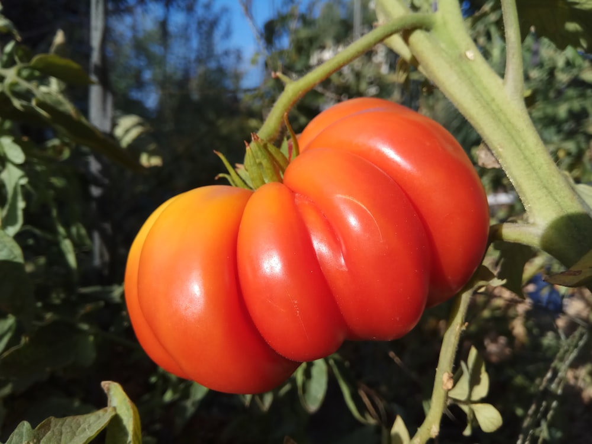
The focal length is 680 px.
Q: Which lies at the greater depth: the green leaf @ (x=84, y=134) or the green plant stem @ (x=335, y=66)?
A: The green leaf.
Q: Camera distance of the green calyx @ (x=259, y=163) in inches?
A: Roughly 7.7 inches.
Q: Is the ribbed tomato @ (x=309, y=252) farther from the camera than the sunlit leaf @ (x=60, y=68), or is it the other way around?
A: The sunlit leaf.
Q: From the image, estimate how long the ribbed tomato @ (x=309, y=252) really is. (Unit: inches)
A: Roughly 3.9 inches.
